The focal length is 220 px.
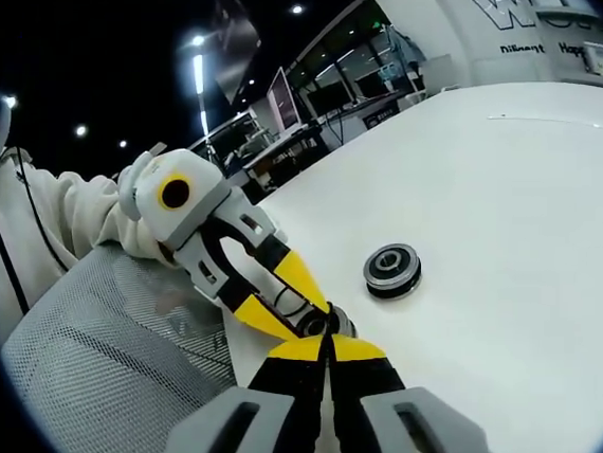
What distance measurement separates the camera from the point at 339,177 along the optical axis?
439 mm

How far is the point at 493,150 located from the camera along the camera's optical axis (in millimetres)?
209

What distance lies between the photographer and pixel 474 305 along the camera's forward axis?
0.100m

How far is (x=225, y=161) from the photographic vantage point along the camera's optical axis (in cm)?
388.2

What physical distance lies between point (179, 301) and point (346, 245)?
22.3cm

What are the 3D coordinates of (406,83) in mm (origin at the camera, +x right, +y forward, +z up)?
(1089, 1853, 1554)

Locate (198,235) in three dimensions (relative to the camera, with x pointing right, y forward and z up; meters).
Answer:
(-0.089, 0.179, -0.007)

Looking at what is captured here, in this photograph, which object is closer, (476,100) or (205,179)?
(205,179)

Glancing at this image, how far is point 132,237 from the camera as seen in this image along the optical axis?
24.7cm

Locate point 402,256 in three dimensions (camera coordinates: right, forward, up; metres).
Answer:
(0.072, 0.149, -0.022)

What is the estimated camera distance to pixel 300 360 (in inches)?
3.03

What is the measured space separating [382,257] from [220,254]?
13.4 centimetres

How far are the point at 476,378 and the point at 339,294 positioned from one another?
128mm

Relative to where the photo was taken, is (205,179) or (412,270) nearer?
(412,270)

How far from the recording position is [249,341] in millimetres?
189

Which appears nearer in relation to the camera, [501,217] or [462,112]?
[501,217]

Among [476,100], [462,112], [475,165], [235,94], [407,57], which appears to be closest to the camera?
[475,165]

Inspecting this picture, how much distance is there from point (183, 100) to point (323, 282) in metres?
4.409

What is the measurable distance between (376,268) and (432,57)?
249.2 centimetres

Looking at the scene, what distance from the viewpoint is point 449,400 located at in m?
0.067

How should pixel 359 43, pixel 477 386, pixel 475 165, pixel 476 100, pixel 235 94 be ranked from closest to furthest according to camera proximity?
1. pixel 477 386
2. pixel 475 165
3. pixel 476 100
4. pixel 235 94
5. pixel 359 43

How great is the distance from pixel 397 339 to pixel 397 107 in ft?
7.855

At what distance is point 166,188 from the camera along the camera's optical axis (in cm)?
14.2
